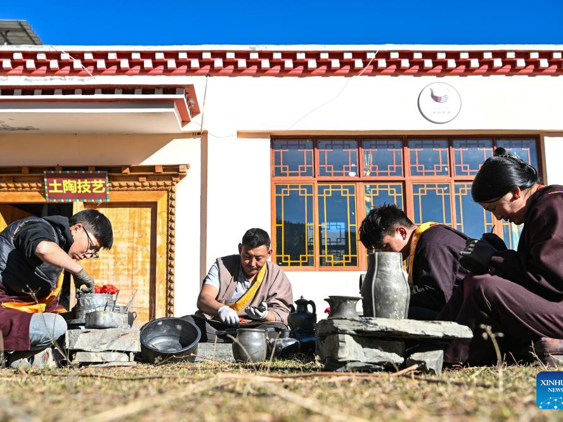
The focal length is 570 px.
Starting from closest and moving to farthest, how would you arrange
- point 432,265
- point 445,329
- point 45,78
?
point 445,329
point 432,265
point 45,78

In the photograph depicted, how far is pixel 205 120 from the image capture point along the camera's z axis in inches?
292

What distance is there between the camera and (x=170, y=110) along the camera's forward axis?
261 inches

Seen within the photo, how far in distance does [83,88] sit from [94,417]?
580 centimetres

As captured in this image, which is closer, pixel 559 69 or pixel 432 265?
pixel 432 265

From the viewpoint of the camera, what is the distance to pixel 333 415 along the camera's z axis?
5.57 feet

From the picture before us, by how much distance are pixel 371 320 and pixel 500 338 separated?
0.97 meters

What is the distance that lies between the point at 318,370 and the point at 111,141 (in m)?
5.24

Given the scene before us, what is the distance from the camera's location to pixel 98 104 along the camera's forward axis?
22.0 feet

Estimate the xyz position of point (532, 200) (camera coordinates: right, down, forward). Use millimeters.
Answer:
(1463, -61, 3338)

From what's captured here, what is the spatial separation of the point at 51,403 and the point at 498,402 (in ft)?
5.07

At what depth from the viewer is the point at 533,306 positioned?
311 cm

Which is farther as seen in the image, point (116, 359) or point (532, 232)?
point (116, 359)

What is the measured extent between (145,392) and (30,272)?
7.53 feet

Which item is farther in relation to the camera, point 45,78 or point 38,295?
point 45,78

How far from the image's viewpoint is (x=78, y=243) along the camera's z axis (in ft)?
13.8

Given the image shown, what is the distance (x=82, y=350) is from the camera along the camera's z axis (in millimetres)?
3897

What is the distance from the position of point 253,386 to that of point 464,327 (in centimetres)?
121

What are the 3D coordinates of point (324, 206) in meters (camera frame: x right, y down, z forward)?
(0.57, -0.05, 7.44)

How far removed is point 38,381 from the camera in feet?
8.87

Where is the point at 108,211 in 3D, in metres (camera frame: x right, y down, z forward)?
(-2.29, 0.00, 7.45)

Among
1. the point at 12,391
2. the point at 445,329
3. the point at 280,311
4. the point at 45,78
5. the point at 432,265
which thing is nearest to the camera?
the point at 12,391

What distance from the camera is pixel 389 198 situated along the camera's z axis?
7.48 m
